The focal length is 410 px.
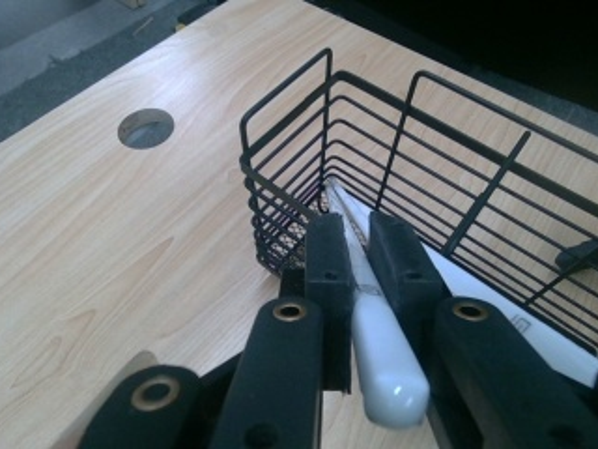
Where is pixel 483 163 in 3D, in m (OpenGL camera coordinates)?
(0.163, 0.054, -0.352)

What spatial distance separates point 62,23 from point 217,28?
134.0 centimetres

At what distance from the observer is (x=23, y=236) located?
31.0 cm

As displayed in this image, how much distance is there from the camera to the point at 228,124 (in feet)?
1.217

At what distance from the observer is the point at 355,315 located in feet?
0.262

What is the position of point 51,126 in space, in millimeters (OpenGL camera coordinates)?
(-222, 88, -369)

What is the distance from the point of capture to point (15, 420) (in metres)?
0.245

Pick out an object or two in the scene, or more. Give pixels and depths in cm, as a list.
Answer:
- knife [384,352]: 6.9 cm

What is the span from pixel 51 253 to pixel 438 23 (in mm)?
1273

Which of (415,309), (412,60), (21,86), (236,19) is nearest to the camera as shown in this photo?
(415,309)

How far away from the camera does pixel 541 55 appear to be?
3.674 feet

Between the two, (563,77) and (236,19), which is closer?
(236,19)

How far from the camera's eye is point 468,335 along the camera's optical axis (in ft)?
0.209

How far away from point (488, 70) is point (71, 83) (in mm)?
1304

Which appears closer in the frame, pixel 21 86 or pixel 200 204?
pixel 200 204

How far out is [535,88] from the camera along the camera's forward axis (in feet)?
3.961

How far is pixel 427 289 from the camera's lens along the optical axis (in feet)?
0.250

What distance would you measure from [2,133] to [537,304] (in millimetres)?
1381
